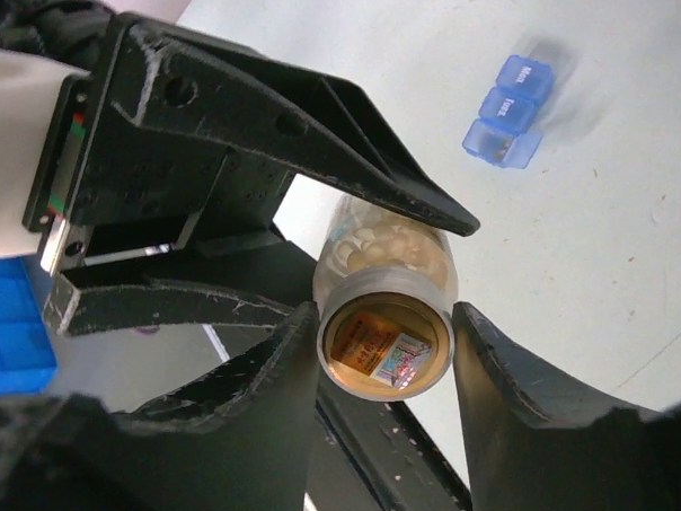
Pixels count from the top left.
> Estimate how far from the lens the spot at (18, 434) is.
36 millimeters.
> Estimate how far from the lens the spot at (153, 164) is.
149 millimeters.
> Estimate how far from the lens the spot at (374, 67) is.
480 millimeters.
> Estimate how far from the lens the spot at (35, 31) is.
169 millimeters.
